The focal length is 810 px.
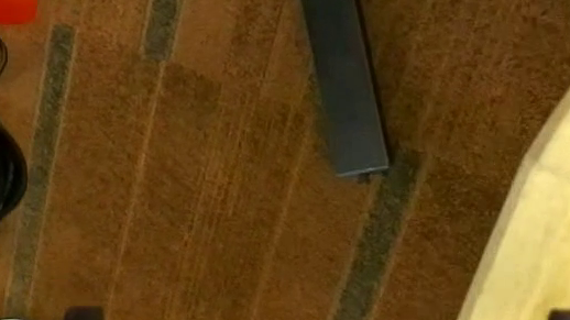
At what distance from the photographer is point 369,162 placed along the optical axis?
1048 mm

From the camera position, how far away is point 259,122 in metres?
1.165

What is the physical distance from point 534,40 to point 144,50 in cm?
55.1

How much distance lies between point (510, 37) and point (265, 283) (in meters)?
0.462

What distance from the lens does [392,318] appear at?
3.620ft

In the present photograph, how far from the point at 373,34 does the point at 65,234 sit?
62.9 cm

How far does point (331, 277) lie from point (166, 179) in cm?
30.3

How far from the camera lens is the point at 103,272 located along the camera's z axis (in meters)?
1.322

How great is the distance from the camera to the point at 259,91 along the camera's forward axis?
1160mm

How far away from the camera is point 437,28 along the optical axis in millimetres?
1049

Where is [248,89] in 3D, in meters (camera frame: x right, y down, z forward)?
(-0.055, -0.099, 1.166)

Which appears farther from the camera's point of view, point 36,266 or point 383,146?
point 36,266

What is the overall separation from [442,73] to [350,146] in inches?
5.55

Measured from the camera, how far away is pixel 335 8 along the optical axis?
1048 mm

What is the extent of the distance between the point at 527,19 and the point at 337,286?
1.356 ft

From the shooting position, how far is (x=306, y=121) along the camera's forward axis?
1132 mm

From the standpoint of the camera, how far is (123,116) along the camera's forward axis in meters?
1.272

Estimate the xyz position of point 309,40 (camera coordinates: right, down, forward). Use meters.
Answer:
(0.028, -0.151, 1.067)

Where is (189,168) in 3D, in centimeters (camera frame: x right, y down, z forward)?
(-14.5, 1.3, 122.5)
